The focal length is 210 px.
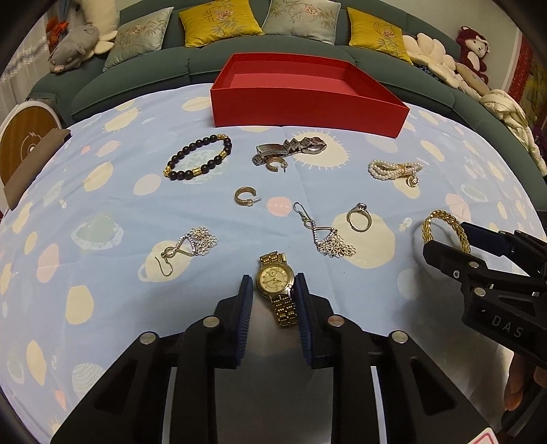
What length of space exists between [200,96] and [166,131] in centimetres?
11.2

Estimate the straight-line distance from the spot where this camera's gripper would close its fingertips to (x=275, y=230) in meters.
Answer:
0.039

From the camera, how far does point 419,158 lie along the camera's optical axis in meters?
0.217

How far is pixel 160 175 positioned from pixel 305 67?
0.361m

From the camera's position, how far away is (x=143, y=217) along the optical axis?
0.150 m

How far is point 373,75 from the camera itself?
67.1 centimetres

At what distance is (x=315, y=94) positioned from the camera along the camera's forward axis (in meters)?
0.188

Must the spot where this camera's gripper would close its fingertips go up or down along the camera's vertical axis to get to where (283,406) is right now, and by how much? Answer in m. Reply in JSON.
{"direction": "down", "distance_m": 0.064}

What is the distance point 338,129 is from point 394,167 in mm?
85

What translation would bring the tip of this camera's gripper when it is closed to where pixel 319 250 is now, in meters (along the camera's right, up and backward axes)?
(0.031, 0.020, -0.012)

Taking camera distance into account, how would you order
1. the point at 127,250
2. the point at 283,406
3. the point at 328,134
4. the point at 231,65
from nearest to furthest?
the point at 283,406, the point at 127,250, the point at 328,134, the point at 231,65

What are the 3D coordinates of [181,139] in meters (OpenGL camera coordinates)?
(-0.105, 0.101, -0.207)

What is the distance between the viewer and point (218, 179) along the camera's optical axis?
0.174 m

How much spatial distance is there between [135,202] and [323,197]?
16.4 cm

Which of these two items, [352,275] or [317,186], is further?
[317,186]

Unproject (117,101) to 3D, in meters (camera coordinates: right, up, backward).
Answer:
(-0.708, 0.573, -0.619)

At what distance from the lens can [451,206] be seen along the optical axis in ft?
0.577

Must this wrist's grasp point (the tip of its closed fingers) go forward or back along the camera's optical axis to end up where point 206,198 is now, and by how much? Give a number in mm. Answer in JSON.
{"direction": "forward", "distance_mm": 33}

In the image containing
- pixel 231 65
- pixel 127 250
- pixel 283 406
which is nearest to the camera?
pixel 283 406

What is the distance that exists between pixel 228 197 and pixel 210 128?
111 mm

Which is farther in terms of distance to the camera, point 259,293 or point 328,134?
point 328,134

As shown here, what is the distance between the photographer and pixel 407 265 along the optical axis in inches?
5.41

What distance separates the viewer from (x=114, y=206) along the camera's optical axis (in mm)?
155

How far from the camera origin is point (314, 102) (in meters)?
0.198

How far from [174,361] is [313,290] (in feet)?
0.295

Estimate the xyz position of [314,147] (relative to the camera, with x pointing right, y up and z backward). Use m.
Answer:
(0.039, 0.082, -0.200)

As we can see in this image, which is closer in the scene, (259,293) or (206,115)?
(259,293)
